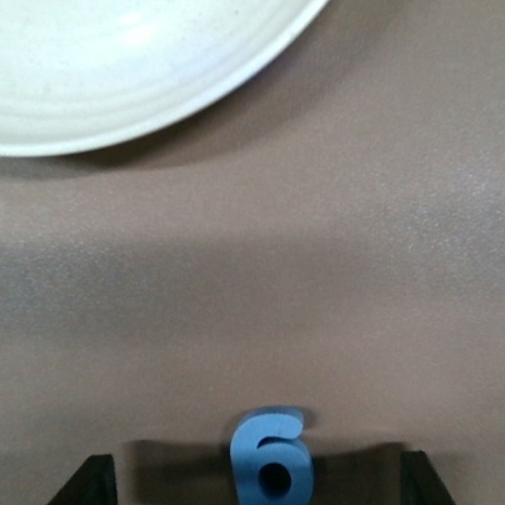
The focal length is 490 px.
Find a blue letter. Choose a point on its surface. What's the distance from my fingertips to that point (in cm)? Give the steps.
Where the fingertips would meet: at (259, 459), depth ≈ 16.4 cm
Blue letter: at (273, 469), depth ≈ 15.0 cm
Ahead = object depth − fingertip depth = 15.0 − 16.4 = -1.4 cm
Right of the fingertips ≈ 0.5 cm
Down from the fingertips ≈ -0.2 cm
Total distance = √(ahead² + right² + down²) = √((-1.4)² + 0.5² + (-0.2)²) = 1.5 cm
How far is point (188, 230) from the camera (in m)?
0.147
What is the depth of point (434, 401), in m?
0.148
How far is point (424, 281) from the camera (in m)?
0.145
